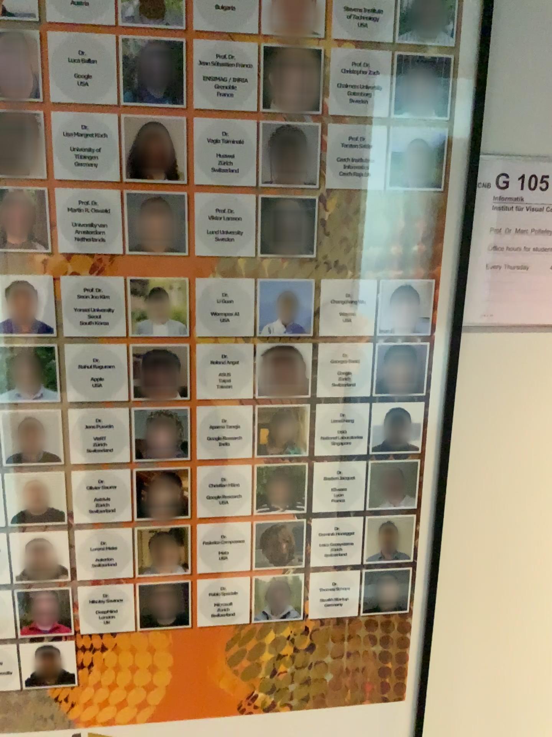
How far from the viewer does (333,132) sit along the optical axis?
71 centimetres

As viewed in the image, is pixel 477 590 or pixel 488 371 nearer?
pixel 488 371

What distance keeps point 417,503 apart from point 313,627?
23 cm

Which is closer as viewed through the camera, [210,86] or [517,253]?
[210,86]

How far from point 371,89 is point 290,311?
0.27 m

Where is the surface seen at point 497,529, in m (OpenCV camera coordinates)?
(0.32, 0.25, 0.90)

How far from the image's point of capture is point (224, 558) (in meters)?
0.82

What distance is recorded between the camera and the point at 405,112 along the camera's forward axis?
72 centimetres

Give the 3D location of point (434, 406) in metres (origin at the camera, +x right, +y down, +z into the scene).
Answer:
(0.21, 0.06, 0.81)

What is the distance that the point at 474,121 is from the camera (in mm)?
752

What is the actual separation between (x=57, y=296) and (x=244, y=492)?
1.10 ft

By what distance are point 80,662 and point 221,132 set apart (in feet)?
2.30

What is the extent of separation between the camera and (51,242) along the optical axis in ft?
2.30

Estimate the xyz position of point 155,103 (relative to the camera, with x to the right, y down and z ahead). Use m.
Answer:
(-0.13, -0.28, 0.68)

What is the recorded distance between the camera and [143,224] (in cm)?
71

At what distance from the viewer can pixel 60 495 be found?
77 centimetres

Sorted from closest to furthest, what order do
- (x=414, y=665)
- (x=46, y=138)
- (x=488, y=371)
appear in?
(x=46, y=138), (x=488, y=371), (x=414, y=665)

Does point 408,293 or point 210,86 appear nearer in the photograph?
point 210,86

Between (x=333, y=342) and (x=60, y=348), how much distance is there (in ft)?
1.08

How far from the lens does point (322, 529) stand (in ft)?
2.72

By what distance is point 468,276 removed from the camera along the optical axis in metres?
0.79

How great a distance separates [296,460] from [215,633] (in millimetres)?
268

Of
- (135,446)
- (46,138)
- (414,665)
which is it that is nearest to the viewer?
(46,138)
